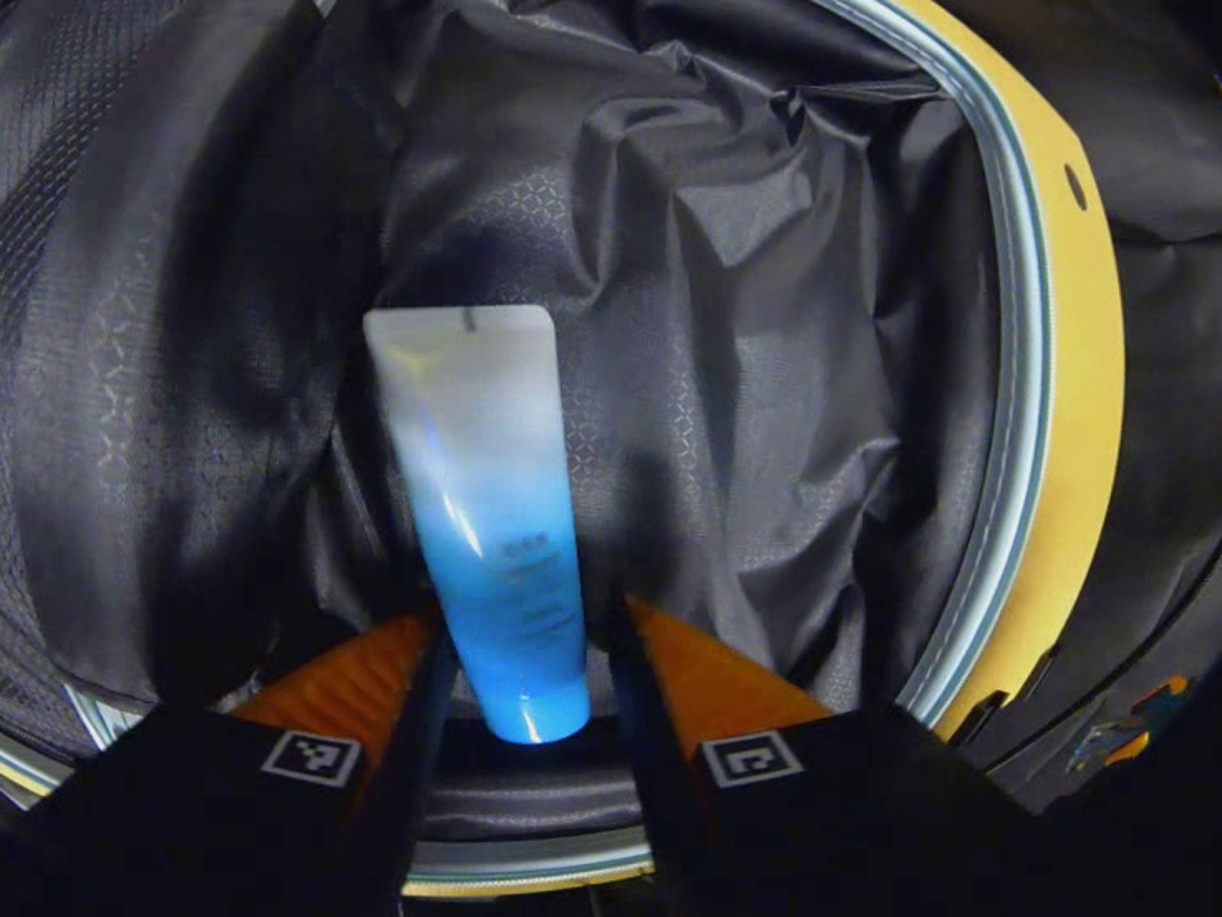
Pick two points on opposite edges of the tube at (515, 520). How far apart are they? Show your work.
Actual span ≈ 3.3 cm
Opposite edges: (415, 531), (572, 515)
Span in the image = sqrt((572 - 415)^2 + (531 - 515)^2) = 158 px
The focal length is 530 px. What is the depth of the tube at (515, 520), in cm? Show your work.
Depth = focal length * actual span / span in the image = 530 * 3.3 / 158 = 11.1 cm
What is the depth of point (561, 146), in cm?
14.4
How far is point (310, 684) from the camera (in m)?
0.085
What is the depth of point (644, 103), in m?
0.149
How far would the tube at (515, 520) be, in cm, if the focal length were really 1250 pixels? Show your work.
Depth = focal length * actual span / span in the image = 1250 * 3.3 / 158 = 26.1 cm
